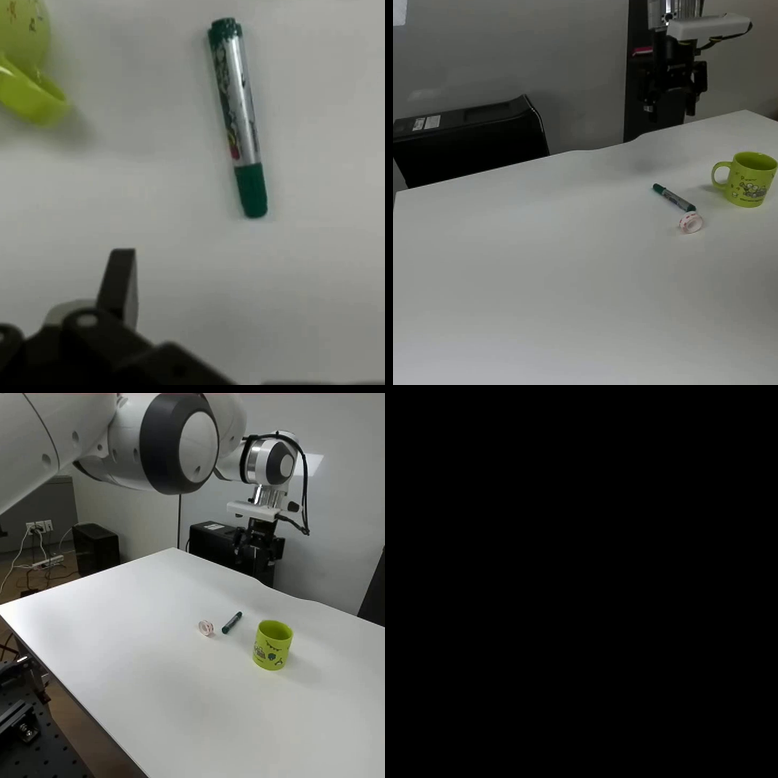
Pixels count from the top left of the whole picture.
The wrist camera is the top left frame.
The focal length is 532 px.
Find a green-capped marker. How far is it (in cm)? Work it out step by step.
Pixel: (240, 116)
Edge pixels: (222, 19), (253, 218)
Size in pixels = sqrt((253 - 222)^2 + (218 - 19)^2) = 201 px
Physical size ≈ 11.8 cm
Distance = focal length * physical size / size in pixels = 532 * 11.8 / 201 = 31.2 cm
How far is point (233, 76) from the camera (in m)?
0.308
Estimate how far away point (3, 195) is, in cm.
33.1
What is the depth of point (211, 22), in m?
0.315
